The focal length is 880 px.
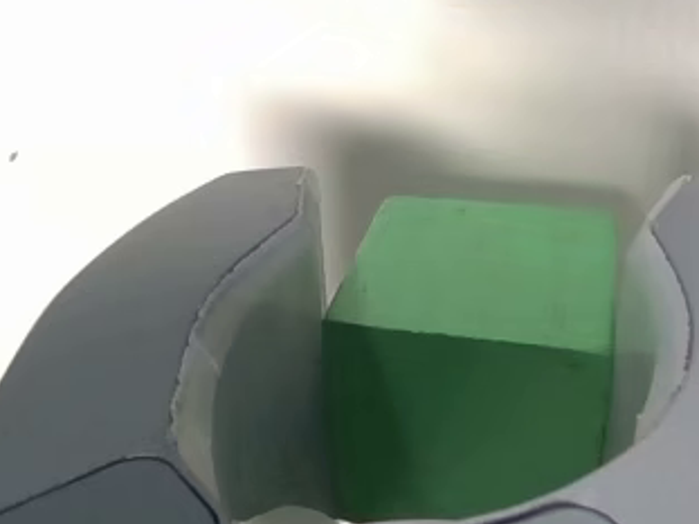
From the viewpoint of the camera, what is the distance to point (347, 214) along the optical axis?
0.602 feet

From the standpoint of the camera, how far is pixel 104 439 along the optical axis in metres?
0.077

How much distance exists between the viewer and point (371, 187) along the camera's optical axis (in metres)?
0.179

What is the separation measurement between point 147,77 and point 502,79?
7.1 cm

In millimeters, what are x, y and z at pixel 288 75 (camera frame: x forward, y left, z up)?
(170, 12, 36)

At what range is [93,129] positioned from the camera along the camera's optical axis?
0.609 feet

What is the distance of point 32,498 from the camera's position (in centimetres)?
7.2

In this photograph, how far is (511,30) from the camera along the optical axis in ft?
0.515

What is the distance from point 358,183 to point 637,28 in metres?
0.060

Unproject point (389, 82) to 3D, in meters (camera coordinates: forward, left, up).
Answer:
(0.167, -0.008, 0.034)

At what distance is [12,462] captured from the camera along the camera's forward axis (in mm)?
76

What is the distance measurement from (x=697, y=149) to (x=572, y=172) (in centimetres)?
2.2

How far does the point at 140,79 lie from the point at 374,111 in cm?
4.8

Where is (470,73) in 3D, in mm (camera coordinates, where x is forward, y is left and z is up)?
(163, -22, 35)

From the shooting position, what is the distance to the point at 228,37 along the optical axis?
0.169 meters

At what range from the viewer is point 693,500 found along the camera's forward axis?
0.206ft

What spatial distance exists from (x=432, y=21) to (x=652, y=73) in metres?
0.040
